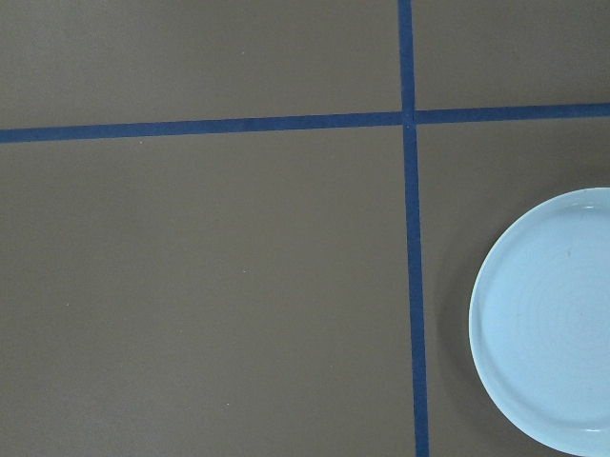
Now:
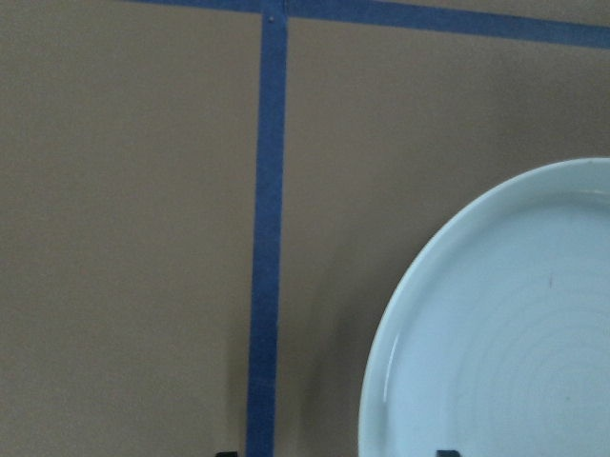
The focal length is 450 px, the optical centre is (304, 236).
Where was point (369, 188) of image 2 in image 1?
[466, 213]
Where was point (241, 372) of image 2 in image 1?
[404, 311]
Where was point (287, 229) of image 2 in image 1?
[423, 238]
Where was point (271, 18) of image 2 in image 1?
[407, 127]
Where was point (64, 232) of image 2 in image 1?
[313, 246]
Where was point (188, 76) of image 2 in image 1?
[366, 162]
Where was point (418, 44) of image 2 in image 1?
[490, 129]
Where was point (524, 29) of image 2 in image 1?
[555, 113]
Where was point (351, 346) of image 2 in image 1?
[460, 296]
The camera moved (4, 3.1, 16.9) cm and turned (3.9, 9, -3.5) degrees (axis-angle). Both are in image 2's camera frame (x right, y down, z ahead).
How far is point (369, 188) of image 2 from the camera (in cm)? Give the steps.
Match in image 1: (466, 213)
Lens distortion: small
Corrected for the turn = (466, 213) rotated by (-3.9, -9, 3.5) degrees = (390, 251)
Parallax in y = 251 - 188 = 63 px
Pixels from centre = 251 - 236 = 15 px
Depth = (focal length * move down - pixels from centre * move ahead) / parallax = (450 * 3.1 - 15 * 16.9) / 63 = (1395 - 253.5) / 63 = 1141.5 / 63 = 18.1 cm
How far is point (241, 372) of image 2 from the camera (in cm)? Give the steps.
Match in image 1: (404, 311)
Lens distortion: small
Corrected for the turn = (404, 311) rotated by (-3.9, -9, 3.5) degrees = (327, 345)
Parallax in x = 327 - 241 = 86 px
Pixels from centre = 327 - 304 = 23 px
Depth = (focal length * move right - pixels from centre * move ahead) / parallax = (450 * 4 - 23 * 16.9) / 86 = (1800 - 388.7) / 86 = 1411.3 / 86 = 16.4 cm
